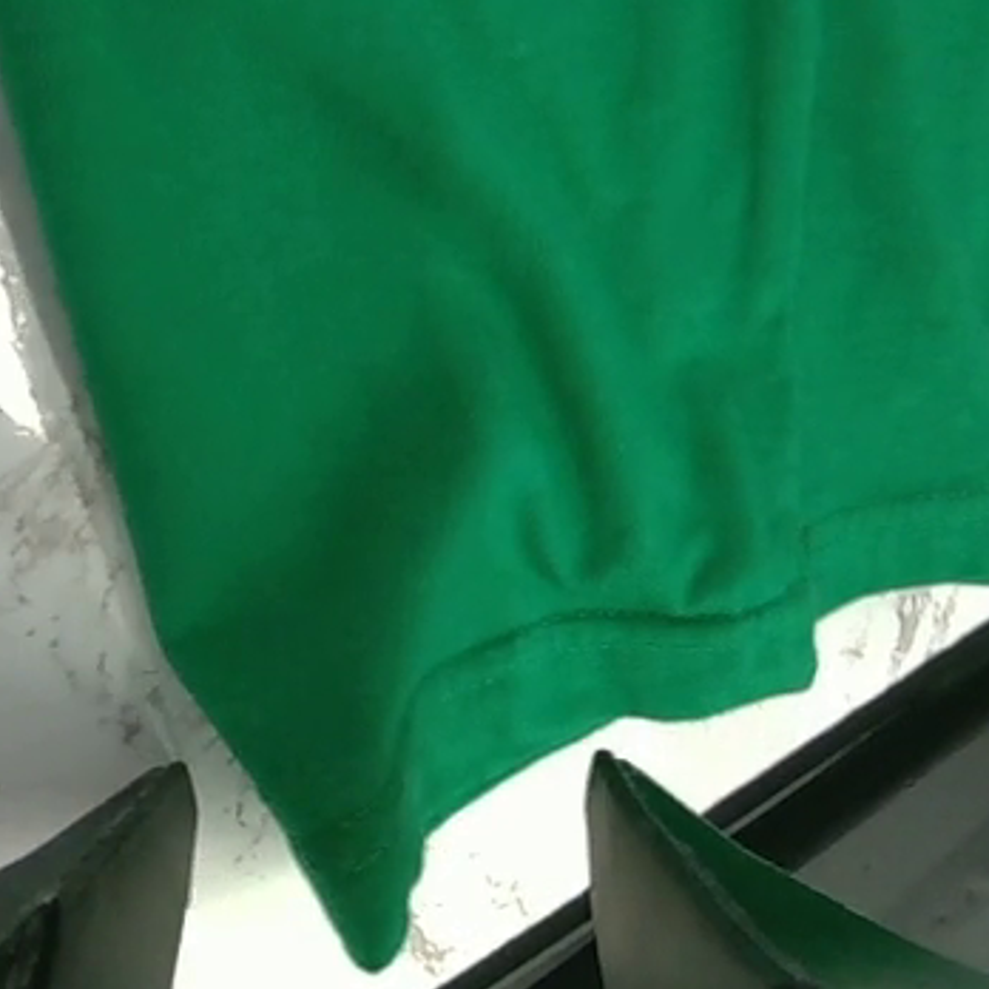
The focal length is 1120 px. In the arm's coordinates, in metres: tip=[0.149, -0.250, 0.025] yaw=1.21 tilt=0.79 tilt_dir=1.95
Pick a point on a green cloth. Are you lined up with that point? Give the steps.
Green cloth: at (552, 322)
Spot straight below the gripper: (359, 777)
Gap right in the picture ≈ 0.037 m
Gap up in the picture ≈ 0.058 m
Picture right, in the arm's axes = (cos(yaw), sin(yaw)) = (cos(1.21), sin(1.21)) = (0.353, 0.936)
Picture up, in the arm's axes = (-sin(yaw), cos(yaw)) = (-0.936, 0.353)
Move = gap right × picture right + gap up × picture up = 0.037 × (0.353, 0.936) + 0.058 × (-0.936, 0.353) = (-0.041, 0.055) m
New position = tip + move = (0.149, -0.250) + (-0.041, 0.055) = (0.108, -0.195) m
Distance to move = √((-0.041)² + 0.055²) = 0.069 m
Lined up (within 0.02 m)? 0.069 ≥ 0.02, so no
